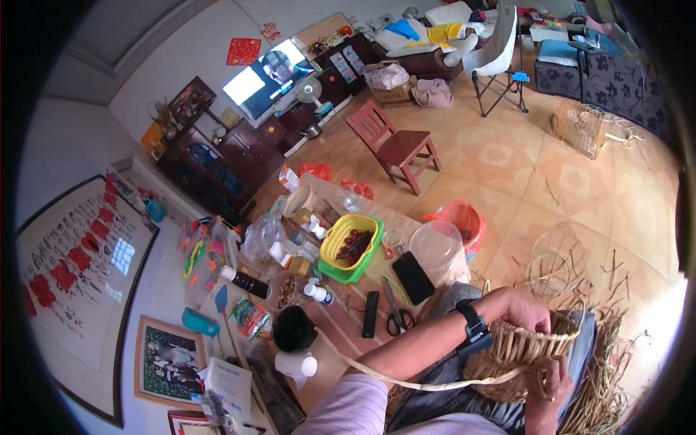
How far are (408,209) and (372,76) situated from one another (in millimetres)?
1611

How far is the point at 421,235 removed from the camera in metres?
0.683

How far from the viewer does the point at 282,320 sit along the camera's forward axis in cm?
68.9

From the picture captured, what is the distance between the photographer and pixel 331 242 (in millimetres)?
803

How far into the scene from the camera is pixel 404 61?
1801mm

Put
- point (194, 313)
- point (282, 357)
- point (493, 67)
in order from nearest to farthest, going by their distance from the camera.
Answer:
1. point (282, 357)
2. point (194, 313)
3. point (493, 67)

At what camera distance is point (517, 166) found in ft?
3.443

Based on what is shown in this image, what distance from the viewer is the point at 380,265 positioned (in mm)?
713

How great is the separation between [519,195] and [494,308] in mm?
992

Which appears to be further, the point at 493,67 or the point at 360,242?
the point at 493,67

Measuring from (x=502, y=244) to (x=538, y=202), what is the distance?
33.6 cm

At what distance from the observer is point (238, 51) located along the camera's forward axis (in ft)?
7.496

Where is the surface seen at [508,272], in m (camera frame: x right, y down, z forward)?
(0.711, 0.228, 0.822)

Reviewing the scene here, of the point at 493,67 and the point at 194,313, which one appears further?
the point at 493,67

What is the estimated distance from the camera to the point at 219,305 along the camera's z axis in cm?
92.3

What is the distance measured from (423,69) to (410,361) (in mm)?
2412

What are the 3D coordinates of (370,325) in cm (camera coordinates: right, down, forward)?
(4.9, 29.5, 58.9)

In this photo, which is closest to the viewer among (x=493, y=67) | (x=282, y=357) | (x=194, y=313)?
(x=282, y=357)

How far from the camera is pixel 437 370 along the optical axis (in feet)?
1.297

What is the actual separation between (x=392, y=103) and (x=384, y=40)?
2.675 feet

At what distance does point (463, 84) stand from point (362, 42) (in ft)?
7.237

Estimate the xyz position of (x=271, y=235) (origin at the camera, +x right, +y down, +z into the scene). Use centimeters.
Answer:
(-40.3, 6.4, 103.9)
